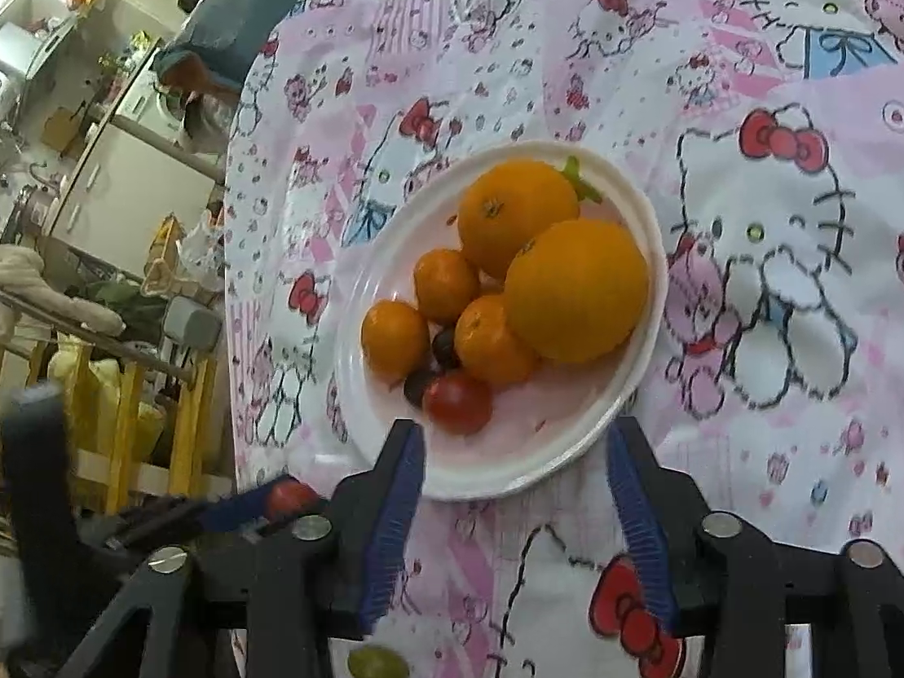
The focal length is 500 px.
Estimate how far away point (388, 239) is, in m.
0.316
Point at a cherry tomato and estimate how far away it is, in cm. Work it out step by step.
Position in the image: (458, 401)
Opposite edges: (428, 386), (489, 420)
Apparent size = sqrt((489 - 428)^2 + (420 - 386)^2) = 70 px
Actual size ≈ 3.4 cm
Distance = focal length * actual size / apparent size = 500 * 3.4 / 70 = 24.3 cm
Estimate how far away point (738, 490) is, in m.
0.158
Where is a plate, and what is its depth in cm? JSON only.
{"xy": [544, 423], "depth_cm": 22.8}
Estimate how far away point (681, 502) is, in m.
0.084
